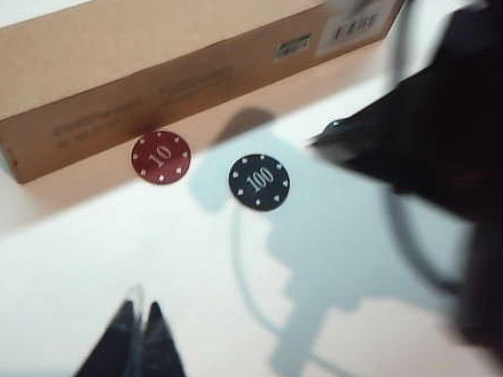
Q: Grasp planning: width of the black chip at pixel (257,177), in m? Leave out the unit.
A: 0.038
Q: Work out which of the black chip at pixel (257,177) and the box at pixel (73,81) is closer to the camera.
A: box
Q: Say how far the box at pixel (73,81) is from the black chip at pixel (257,177). Give it in m. Leave out the unit.
A: 0.130
